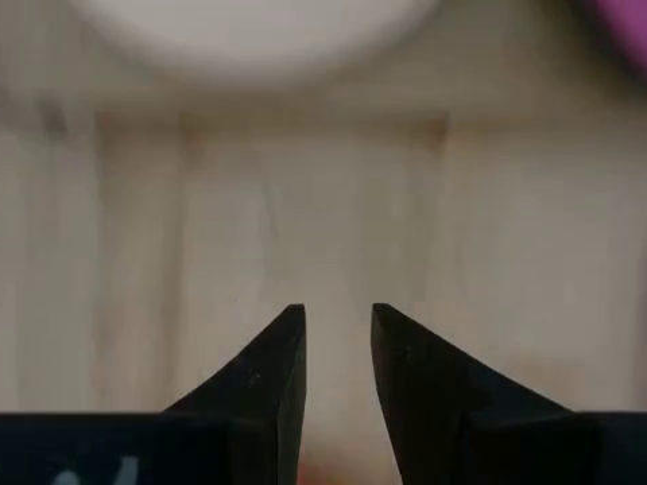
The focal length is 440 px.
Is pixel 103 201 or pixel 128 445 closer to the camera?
pixel 128 445

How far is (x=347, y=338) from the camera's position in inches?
9.54

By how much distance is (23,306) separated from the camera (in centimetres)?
23.7

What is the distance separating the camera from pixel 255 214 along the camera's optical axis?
234 mm

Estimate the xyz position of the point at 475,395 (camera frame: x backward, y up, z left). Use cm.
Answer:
(-6.4, -2.2, -2.2)

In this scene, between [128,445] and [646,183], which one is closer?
[128,445]

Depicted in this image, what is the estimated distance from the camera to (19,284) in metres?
0.236

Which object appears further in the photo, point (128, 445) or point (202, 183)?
point (202, 183)

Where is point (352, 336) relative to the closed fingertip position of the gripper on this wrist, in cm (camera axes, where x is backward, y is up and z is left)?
(-13.3, -3.3, -1.1)

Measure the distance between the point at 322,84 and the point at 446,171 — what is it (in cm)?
8.3

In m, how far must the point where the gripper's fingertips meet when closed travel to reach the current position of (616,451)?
0.075

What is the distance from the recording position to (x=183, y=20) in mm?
184

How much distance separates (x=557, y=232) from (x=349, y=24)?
0.499ft

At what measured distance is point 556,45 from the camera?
216 millimetres

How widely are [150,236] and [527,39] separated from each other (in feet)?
0.702

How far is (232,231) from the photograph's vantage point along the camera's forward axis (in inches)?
9.24

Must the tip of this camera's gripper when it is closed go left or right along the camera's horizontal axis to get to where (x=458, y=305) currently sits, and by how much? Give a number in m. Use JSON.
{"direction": "right", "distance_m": 0.068}

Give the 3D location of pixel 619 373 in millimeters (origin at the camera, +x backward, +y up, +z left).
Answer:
(-248, -73, -164)

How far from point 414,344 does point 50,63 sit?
0.793 feet

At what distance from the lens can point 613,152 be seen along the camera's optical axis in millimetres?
235

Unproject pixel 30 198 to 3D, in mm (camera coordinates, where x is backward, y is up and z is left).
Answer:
(-231, 24, 161)

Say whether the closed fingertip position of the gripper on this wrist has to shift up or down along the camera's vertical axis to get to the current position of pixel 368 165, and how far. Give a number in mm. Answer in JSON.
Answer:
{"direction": "up", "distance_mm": 60}

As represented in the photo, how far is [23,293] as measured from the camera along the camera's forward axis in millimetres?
236

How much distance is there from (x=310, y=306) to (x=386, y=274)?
0.146 feet
